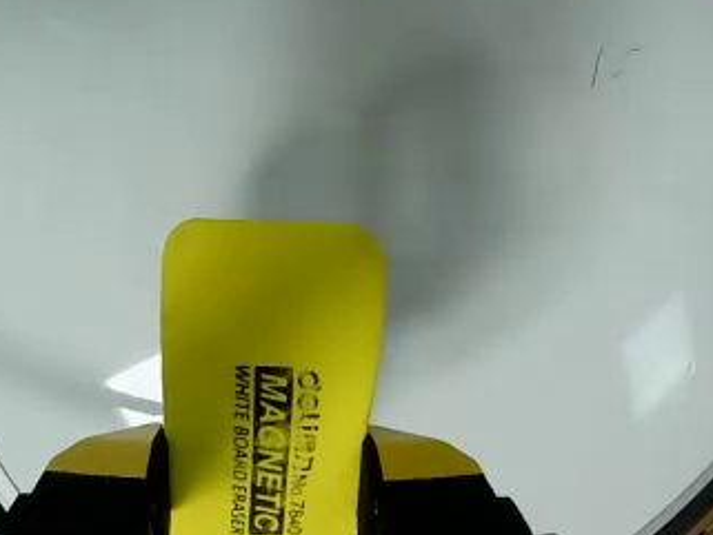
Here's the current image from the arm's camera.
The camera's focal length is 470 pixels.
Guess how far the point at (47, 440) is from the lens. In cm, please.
It's 16.3 cm away.
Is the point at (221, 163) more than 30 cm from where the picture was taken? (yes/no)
No.
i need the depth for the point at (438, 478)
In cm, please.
The depth is 9.0 cm.
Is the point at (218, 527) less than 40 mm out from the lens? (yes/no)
No.
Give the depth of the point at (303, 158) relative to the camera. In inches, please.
The point at (303, 158) sits about 6.6 in away.
